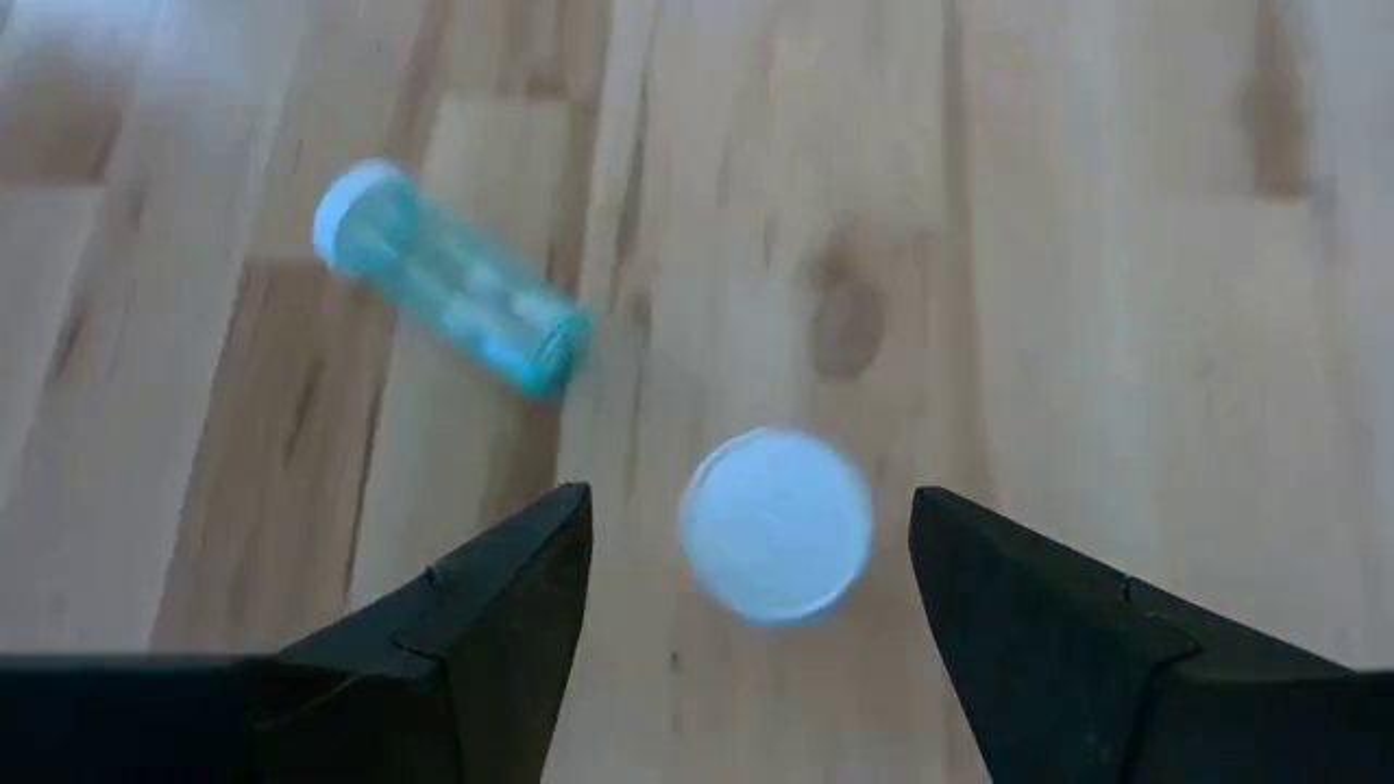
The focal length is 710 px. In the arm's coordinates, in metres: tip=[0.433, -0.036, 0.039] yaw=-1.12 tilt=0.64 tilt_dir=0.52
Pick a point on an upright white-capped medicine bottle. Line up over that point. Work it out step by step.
Upright white-capped medicine bottle: pixel (776, 525)
Where the gripper would land: (766, 520)
Error right in the image ≈ 0.001 m
Error up in the image ≈ -0.002 m
Image right, in the arm's axes = (cos(yaw), sin(yaw)) = (cos(-1.12), sin(-1.12)) = (0.436, -0.900)
Image up, in the arm's axes = (-sin(yaw), cos(yaw)) = (0.900, 0.436)
Move = error right * image right + error up * image up = 0.001 * (0.436, -0.900) + (-0.002) * (0.900, 0.436) = (-0.001, -0.002) m
Target = tip + move = (0.433, -0.036) + (-0.001, -0.002) = (0.432, -0.038) m
Distance to move = sqrt((-0.001)^2 + (-0.002)^2) = 0.002 m
Lined up before moving (within 0.02 m)? 0.002 < 0.02, so yes
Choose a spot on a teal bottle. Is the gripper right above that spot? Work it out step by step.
Teal bottle: pixel (454, 284)
Where the gripper would land: (766, 520)
Error right in the image ≈ -0.068 m
Error up in the image ≈ 0.057 m
Image right, in the arm's axes = (cos(yaw), sin(yaw)) = (cos(-1.12), sin(-1.12)) = (0.436, -0.900)
Image up, in the arm's axes = (-sin(yaw), cos(yaw)) = (0.900, 0.436)
Move = error right * image right + error up * image up = -0.068 * (0.436, -0.900) + 0.057 * (0.900, 0.436) = (0.022, 0.086) m
Target = tip + move = (0.433, -0.036) + (0.022, 0.086) = (0.455, 0.050) m
Distance to move = sqrt(0.022^2 + 0.086^2) = 0.089 m
Lined up (within 0.02 m)? 0.089 >= 0.02, so no
